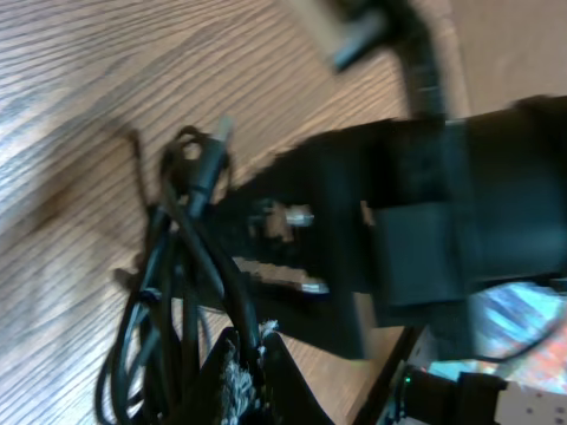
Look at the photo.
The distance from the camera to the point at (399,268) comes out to 10.4 cm.
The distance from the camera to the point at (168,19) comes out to 29.2 cm.
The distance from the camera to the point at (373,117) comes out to 52.9 cm.
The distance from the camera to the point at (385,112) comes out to 55.2 cm.
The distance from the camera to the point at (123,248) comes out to 26.7 cm.
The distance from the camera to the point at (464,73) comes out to 79.4 cm.
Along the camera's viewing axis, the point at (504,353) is 111.4 cm out.
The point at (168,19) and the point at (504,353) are 121.7 cm apart.
